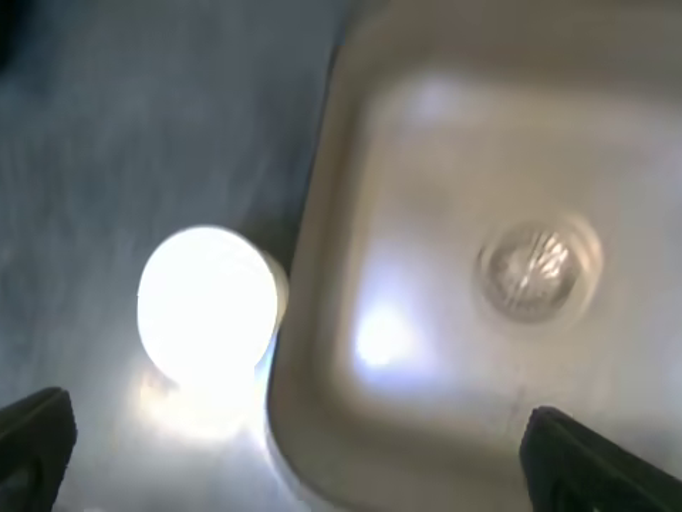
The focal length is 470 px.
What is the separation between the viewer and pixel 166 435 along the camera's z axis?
1.030ft

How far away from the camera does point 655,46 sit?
1.059ft

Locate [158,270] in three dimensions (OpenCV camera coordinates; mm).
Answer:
(-93, 8, 229)

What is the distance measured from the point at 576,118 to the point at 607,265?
0.319 ft

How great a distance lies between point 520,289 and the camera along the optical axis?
1.020 ft

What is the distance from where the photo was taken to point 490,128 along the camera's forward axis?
0.322 meters

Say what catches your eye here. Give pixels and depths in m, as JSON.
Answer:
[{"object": "bright disc", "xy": [206, 307], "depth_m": 0.225}]

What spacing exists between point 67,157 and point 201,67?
11.8 centimetres

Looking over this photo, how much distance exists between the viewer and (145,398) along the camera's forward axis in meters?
0.316

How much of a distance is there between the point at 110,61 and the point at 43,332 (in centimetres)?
20.4

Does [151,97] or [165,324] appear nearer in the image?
[165,324]

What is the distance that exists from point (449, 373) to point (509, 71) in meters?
0.206

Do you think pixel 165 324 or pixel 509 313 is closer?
pixel 165 324

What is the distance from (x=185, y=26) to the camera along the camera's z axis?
0.322 metres

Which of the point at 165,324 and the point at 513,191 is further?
the point at 513,191

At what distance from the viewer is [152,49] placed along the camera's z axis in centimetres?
32.2

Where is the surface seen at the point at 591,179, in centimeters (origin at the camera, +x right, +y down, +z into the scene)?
(16.0, -4.9, 31.5)

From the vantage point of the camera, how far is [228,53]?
32.0 centimetres
